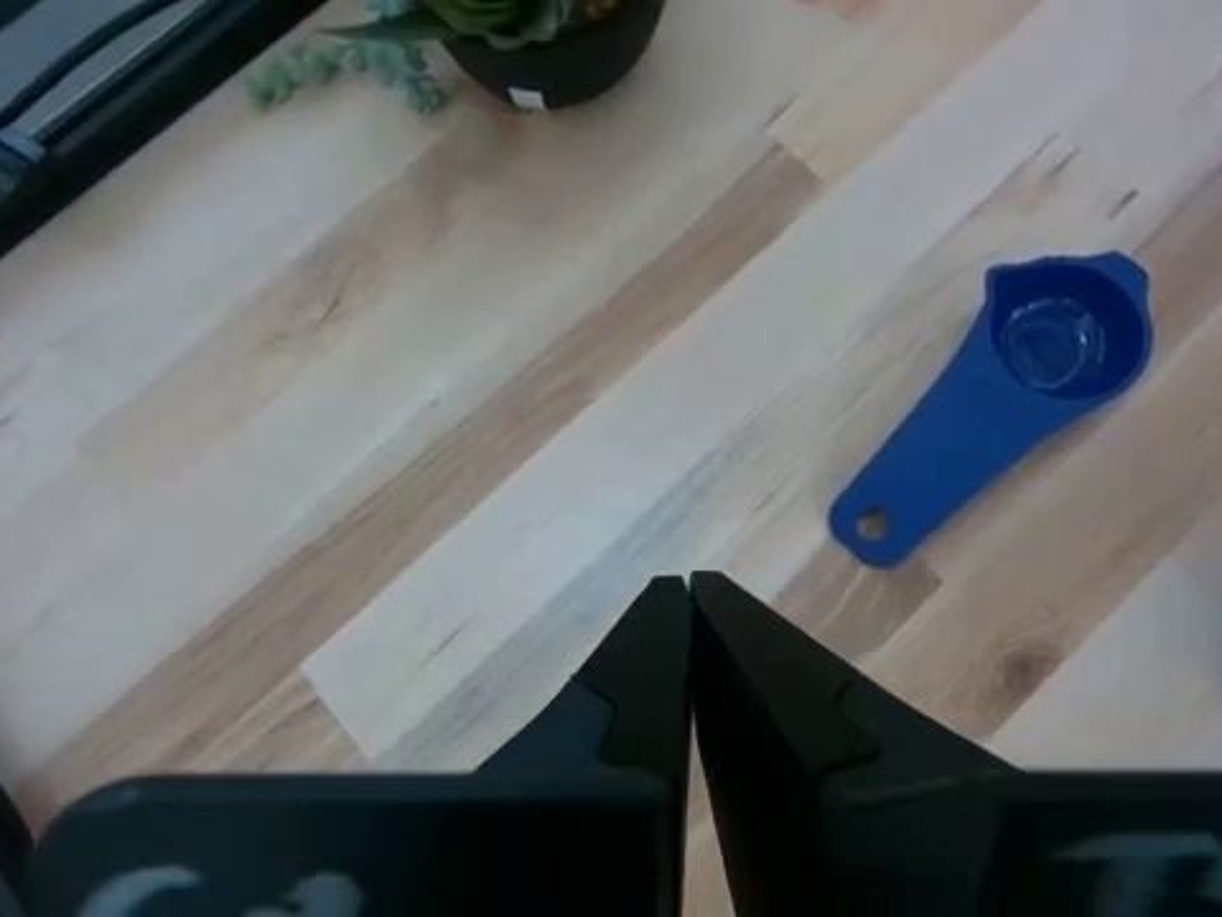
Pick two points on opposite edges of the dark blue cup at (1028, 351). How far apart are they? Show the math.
Physical size ≈ 13.2 cm
Endpoints: (835, 500), (1140, 266)
Size in the image = √((1140 − 835)² + (500 − 266)²) = 384 px
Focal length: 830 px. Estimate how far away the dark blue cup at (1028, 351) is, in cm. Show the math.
Depth = focal length × physical size ÷ size in the image = 830 × 13.2 ÷ 384 = 28.5 cm
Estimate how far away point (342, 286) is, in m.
0.332
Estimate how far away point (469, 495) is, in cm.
30.4
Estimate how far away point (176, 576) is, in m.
0.306
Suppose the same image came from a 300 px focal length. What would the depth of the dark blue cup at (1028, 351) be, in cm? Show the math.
Depth = focal length × physical size ÷ size in the image = 300 × 13.2 ÷ 384 = 10.3 cm
